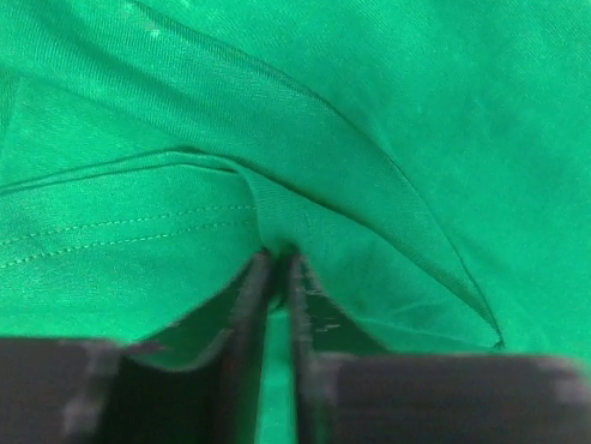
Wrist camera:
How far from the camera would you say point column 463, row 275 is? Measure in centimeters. ~16.5 cm.
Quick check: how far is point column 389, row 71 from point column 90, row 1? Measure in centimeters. ~8.8 cm.
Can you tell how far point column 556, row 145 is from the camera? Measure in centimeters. ~15.4 cm.
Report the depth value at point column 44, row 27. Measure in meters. ~0.127 m.
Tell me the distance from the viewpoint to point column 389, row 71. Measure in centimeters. ~14.1 cm.
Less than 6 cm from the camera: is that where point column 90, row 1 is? No.
